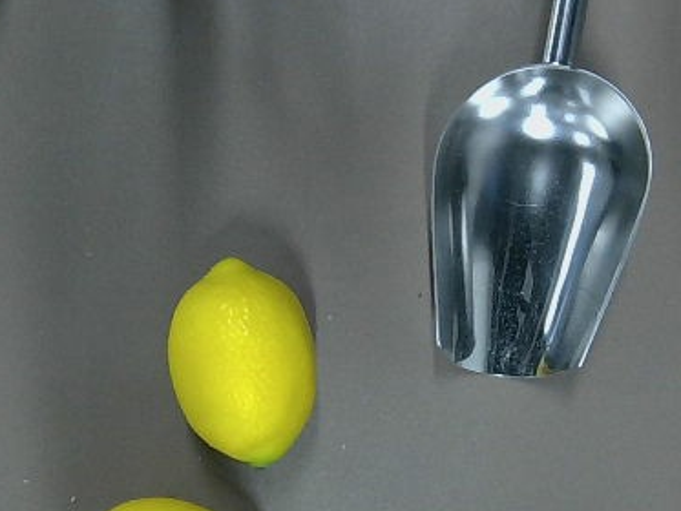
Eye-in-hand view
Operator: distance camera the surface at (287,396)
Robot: 362 millimeters or so.
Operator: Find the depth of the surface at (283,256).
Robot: The camera is 414 millimeters from the surface at (283,256).
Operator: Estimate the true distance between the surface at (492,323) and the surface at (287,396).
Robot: About 105 millimeters.
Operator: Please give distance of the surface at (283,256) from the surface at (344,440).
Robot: I'd say 96 millimeters.
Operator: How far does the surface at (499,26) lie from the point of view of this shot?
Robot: Roughly 414 millimeters.
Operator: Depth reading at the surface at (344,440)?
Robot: Roughly 414 millimeters.
